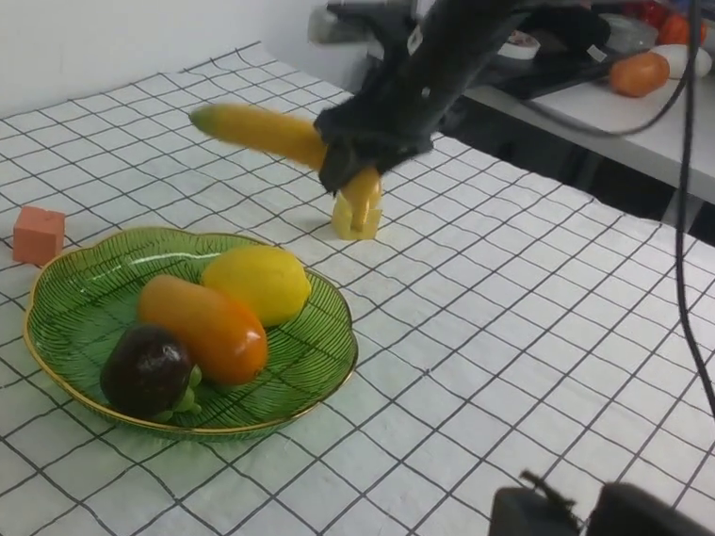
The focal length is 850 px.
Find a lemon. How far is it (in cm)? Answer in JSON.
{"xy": [256, 273], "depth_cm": 66.8}
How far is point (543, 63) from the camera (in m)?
1.53
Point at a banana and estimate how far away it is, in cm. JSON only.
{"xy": [282, 127], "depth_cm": 65.0}
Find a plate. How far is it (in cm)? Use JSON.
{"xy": [80, 316], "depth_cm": 69.2}
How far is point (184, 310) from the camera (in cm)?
62.7
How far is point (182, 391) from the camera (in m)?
0.59
